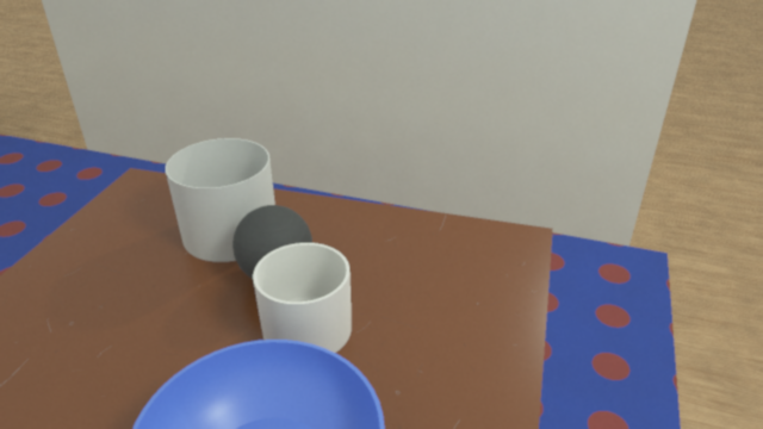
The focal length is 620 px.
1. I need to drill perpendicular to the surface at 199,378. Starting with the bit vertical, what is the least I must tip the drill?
77°.
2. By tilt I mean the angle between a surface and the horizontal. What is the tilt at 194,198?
89°.
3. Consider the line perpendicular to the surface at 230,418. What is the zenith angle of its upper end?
33°.
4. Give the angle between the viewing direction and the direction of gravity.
56°.
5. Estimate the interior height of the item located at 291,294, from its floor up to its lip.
53 millimetres.
